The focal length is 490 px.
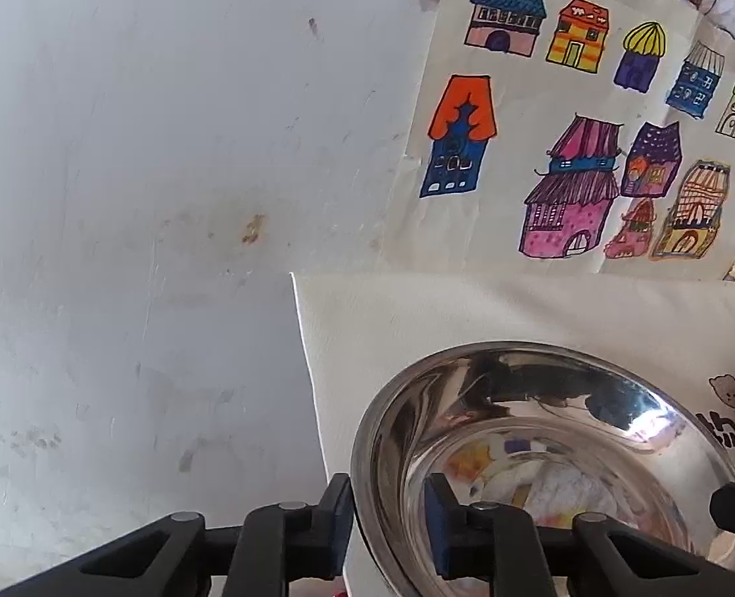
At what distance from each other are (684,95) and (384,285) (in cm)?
26.8

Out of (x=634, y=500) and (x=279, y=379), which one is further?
(x=279, y=379)

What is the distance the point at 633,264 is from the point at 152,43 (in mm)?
383

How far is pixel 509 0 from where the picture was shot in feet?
0.771

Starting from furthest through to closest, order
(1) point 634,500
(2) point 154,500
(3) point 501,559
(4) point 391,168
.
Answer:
(2) point 154,500, (4) point 391,168, (1) point 634,500, (3) point 501,559

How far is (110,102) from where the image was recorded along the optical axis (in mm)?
222

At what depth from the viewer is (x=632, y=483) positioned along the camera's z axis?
0.584 feet

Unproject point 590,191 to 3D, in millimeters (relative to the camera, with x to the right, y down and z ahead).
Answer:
(159, -82, 327)

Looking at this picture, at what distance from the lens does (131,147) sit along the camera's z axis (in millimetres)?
240

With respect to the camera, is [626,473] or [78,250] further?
[78,250]

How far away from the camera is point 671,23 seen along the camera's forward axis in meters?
0.252

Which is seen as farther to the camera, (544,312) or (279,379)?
(279,379)

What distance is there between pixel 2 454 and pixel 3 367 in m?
0.111

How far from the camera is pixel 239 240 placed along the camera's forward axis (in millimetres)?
290

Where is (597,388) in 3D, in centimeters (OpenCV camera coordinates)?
(10.2, 3.8, 19.9)

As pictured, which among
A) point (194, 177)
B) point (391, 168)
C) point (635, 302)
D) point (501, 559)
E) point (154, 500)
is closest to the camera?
point (501, 559)

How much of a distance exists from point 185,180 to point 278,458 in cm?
26.1

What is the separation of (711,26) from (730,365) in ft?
0.854

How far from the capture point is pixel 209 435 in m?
0.379

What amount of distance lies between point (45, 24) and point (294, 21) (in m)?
0.133

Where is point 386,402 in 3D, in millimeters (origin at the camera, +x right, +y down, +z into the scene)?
(7, 37, 175)

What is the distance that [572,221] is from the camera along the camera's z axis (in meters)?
0.340

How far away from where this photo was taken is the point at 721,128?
315 mm
